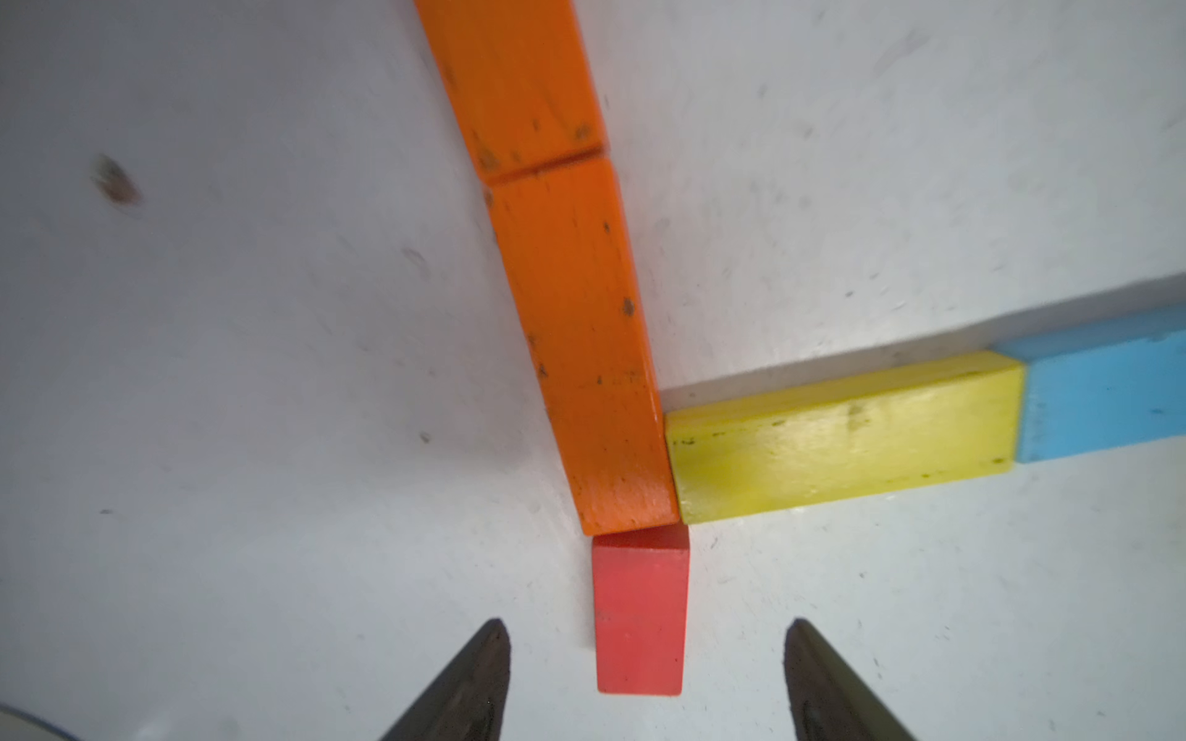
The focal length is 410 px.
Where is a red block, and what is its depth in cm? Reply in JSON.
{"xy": [640, 562], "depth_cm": 12.3}
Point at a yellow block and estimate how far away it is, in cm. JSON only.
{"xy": [916, 425], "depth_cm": 10.5}
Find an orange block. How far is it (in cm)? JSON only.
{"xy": [558, 217], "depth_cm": 9.0}
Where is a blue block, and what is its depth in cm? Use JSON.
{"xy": [1106, 376], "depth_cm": 9.8}
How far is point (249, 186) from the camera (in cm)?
10.3
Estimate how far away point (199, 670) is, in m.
0.173
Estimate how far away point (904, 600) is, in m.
0.141
